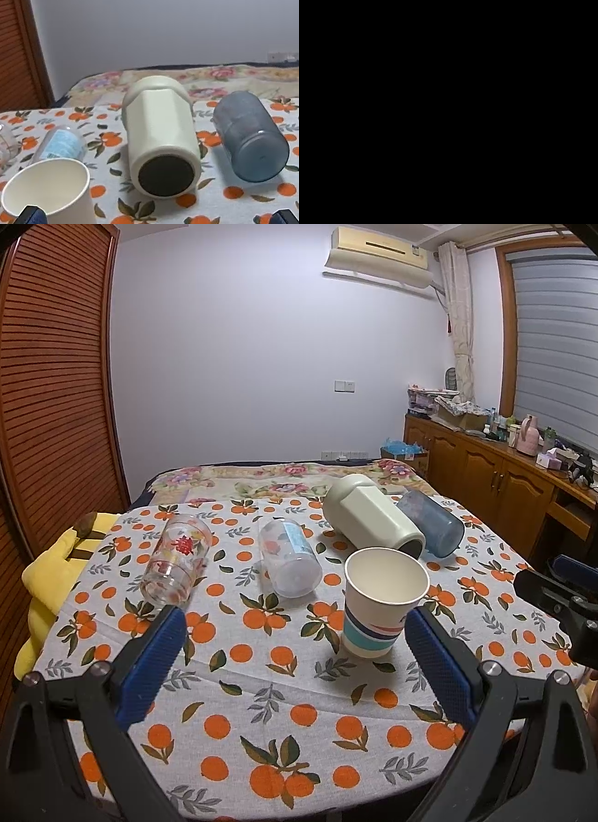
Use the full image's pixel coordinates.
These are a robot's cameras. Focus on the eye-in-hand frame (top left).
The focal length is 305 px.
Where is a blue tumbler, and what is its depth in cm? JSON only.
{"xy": [250, 140], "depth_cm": 28.4}
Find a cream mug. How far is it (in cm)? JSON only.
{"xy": [161, 140], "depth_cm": 27.8}
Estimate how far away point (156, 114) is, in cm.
31.1
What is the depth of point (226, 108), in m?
0.347
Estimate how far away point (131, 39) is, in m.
2.260
